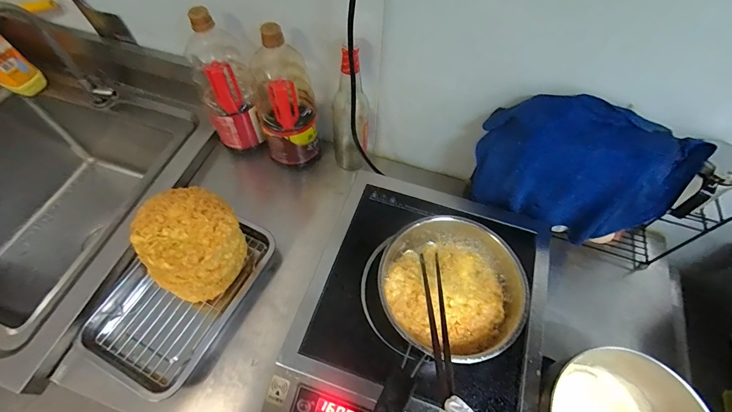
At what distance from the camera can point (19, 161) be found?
94.0cm

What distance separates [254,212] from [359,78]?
1.557ft

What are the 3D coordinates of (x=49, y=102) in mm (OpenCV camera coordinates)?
(-823, -268, 922)

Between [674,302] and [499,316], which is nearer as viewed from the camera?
[499,316]

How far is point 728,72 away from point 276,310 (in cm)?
107.8

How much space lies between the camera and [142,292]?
62.1 centimetres

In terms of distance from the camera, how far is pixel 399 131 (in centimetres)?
78.9

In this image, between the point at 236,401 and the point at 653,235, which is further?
the point at 653,235

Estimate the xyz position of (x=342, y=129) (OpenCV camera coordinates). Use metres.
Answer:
(-0.048, -0.158, 0.731)

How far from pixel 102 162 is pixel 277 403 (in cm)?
102.2

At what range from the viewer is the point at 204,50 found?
26.10 inches

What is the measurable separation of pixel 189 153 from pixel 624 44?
39.39 inches

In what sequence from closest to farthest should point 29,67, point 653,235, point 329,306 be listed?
point 329,306, point 653,235, point 29,67

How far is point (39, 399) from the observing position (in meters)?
1.13

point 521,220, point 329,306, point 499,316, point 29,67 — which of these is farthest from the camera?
point 29,67

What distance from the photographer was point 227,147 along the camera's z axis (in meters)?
0.81

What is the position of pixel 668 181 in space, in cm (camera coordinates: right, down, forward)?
(44.0, -3.5, 51.7)

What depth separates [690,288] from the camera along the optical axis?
722 millimetres

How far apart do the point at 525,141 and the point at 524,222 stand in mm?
141

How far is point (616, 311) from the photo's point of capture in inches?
26.35

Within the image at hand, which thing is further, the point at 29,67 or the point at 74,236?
the point at 74,236

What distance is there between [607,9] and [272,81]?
75.0cm

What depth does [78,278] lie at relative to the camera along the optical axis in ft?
2.02
